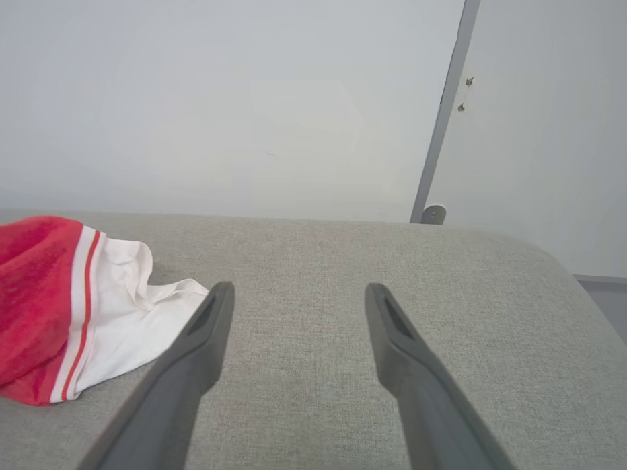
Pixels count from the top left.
Query: The spot at 83,152 — depth?
Result: 20.9 inches
Query: Camera-to-spot at 354,101 range?
Result: 19.1 inches
Query: Looking at this photo, what's the depth of the spot at 283,282?
Result: 12.6 inches
